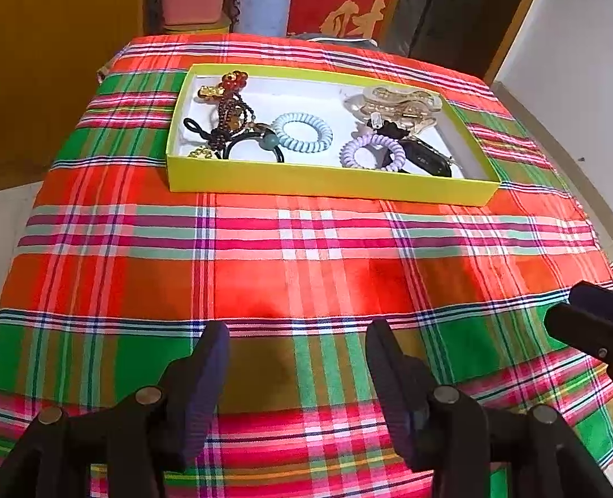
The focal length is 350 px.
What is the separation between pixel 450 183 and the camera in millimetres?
264

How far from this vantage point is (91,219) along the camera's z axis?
0.207 meters

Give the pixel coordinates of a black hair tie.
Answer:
(248, 140)

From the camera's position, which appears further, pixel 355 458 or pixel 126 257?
pixel 126 257

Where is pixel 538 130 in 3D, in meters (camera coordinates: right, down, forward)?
(1.327, -0.658, 1.569)

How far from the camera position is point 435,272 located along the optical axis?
0.789ft

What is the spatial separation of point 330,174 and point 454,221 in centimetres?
11.9

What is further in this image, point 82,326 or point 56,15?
point 56,15

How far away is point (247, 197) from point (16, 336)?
18.6 cm

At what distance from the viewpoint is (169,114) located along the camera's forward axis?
286 mm

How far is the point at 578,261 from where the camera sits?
0.287 metres

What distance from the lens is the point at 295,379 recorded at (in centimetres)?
17.9

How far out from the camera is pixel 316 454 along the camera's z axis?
6.18 inches

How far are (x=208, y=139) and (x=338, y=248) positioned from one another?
0.431 feet

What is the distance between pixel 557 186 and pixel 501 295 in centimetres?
24.3

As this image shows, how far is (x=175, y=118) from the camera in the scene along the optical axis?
24.3cm

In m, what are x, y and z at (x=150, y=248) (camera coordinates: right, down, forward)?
(-0.099, 0.000, 0.205)

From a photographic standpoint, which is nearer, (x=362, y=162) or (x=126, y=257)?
(x=126, y=257)
